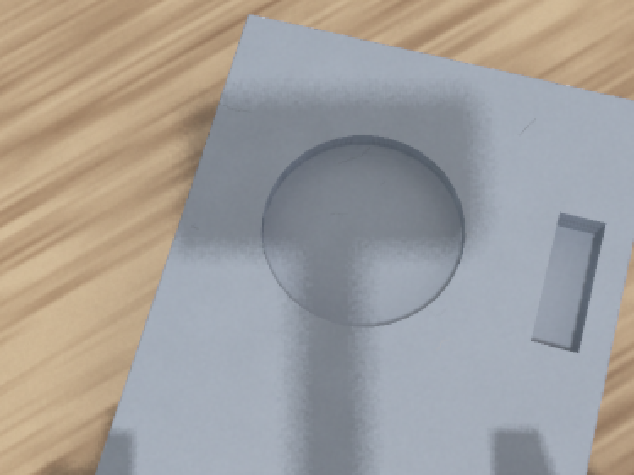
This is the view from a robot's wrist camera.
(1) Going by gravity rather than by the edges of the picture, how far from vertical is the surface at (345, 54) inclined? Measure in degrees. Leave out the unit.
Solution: 90
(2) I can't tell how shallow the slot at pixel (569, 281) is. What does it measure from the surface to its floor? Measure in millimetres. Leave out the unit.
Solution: 9
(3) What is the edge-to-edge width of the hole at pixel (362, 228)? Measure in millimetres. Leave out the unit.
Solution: 53
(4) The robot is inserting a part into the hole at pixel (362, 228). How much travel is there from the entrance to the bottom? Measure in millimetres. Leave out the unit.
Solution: 6
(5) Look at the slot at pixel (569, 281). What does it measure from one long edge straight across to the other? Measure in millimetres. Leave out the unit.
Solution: 12
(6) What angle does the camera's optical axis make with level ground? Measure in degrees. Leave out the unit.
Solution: 70
